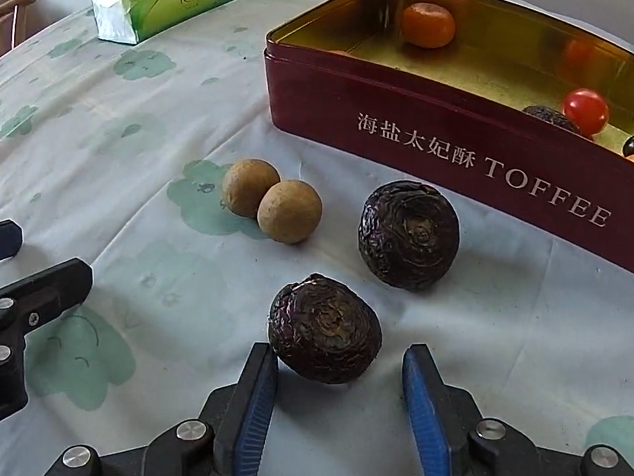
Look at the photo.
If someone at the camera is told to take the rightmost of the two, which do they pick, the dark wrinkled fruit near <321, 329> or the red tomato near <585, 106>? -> the red tomato
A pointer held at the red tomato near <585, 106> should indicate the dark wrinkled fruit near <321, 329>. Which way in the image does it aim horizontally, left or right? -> left
